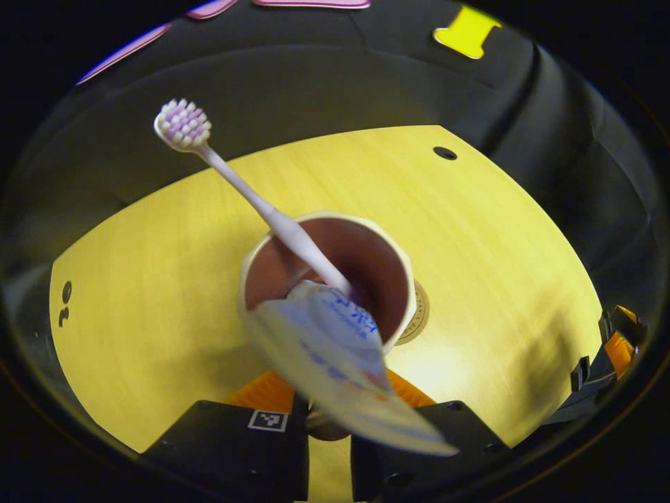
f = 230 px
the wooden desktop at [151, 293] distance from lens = 21 cm
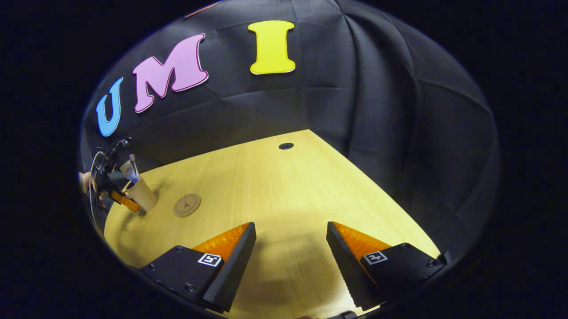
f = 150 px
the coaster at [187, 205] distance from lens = 28 cm
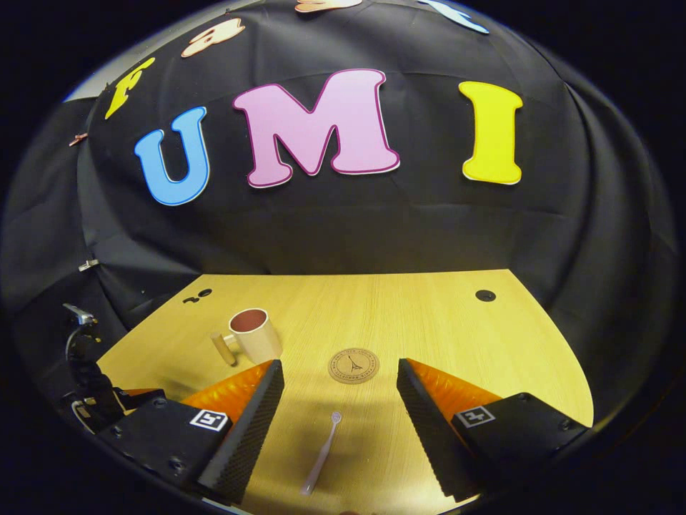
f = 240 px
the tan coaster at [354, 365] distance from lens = 35 cm
